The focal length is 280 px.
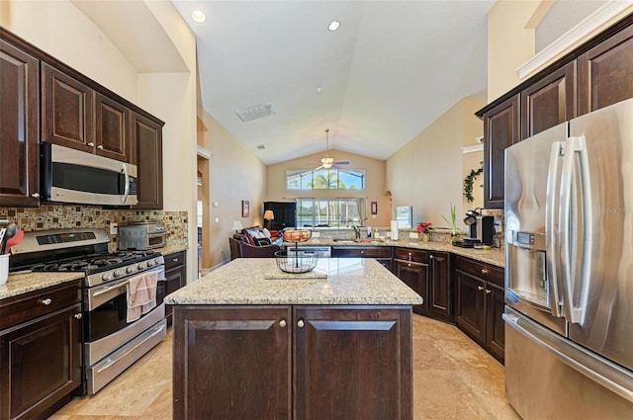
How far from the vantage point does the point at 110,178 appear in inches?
100

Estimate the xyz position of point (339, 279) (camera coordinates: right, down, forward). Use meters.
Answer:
(0.13, 0.40, 1.59)

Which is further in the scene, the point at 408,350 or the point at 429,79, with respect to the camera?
the point at 429,79

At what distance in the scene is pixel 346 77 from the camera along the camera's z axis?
206 inches

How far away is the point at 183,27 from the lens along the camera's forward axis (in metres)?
3.09

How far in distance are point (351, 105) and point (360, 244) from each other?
404cm

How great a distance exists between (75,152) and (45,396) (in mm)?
1673

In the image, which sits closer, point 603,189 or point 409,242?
point 603,189

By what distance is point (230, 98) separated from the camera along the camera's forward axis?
15.8 ft

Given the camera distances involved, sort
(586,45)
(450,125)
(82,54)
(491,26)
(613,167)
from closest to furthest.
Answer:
(613,167)
(586,45)
(82,54)
(491,26)
(450,125)

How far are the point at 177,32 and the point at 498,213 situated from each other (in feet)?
13.2

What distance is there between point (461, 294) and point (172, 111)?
3983 mm

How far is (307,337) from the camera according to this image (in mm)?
1255

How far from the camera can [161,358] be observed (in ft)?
8.15

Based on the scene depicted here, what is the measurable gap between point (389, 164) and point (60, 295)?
10.2 meters

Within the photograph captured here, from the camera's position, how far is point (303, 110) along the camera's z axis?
6.27 metres

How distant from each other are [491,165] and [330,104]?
4.46m

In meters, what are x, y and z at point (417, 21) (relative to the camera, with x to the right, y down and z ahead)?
(1.28, -2.38, 3.50)

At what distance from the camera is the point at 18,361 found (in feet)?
4.99

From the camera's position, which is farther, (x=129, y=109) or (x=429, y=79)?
(x=429, y=79)

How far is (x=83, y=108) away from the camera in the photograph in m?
2.31

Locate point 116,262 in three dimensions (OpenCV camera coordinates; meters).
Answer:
(-1.55, 0.41, 2.15)

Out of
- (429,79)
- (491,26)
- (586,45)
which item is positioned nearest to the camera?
(586,45)
